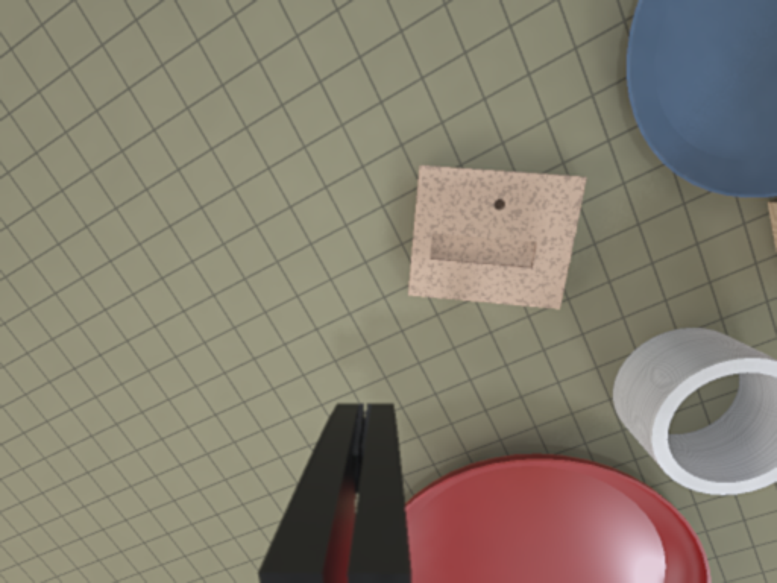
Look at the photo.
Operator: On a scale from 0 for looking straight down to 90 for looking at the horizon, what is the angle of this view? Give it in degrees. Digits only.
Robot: 16
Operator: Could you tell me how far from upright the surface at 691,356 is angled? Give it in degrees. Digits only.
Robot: 0
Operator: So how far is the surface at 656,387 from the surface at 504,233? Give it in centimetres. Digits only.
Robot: 13.4
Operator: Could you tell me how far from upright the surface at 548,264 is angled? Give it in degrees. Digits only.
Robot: 90
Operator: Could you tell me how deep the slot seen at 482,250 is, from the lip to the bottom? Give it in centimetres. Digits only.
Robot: 0.4
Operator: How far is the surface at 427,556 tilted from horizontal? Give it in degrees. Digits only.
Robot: 0
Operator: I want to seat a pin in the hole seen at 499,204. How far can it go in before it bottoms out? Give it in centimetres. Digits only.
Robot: 0.8
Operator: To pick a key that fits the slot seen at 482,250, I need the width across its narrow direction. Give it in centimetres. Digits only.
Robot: 1.7
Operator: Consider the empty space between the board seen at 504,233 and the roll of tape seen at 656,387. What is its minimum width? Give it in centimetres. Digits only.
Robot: 6.8
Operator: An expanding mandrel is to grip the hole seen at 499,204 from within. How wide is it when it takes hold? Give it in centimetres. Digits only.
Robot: 0.7
